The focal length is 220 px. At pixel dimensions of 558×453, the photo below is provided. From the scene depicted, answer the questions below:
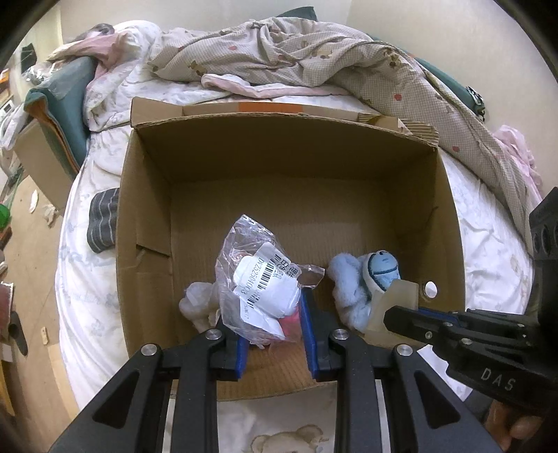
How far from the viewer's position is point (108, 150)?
315mm

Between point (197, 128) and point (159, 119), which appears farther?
point (159, 119)

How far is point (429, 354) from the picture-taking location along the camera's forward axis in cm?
19.6

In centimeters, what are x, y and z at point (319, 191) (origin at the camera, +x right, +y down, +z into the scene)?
(4.9, -5.2, 24.2)

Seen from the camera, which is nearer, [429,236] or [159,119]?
[159,119]

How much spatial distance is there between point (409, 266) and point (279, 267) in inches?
8.03

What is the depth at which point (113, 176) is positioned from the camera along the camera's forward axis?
0.28 metres

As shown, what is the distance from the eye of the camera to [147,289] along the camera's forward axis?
13.5cm

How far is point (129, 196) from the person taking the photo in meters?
0.12

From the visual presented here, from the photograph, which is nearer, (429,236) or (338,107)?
(429,236)

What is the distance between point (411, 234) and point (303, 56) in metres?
0.60

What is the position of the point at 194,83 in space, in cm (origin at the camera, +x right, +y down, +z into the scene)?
(-25.2, -47.2, 49.8)

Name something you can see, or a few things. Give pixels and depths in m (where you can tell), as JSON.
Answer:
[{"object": "teal pillow", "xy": [67, 104]}, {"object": "light blue plush toy", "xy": [355, 285], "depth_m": 0.194}, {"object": "pale lacy scrunchie", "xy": [198, 303], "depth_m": 0.170}, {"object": "grey striped cloth", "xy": [102, 220], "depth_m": 0.213}, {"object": "clear plastic bag", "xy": [264, 275]}, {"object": "open cardboard box", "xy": [146, 216], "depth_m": 0.145}]

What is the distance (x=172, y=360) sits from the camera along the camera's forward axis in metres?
0.07

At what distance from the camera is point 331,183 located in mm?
247

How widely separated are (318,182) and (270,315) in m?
0.19

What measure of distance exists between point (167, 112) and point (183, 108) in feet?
0.29

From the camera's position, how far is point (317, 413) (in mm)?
162
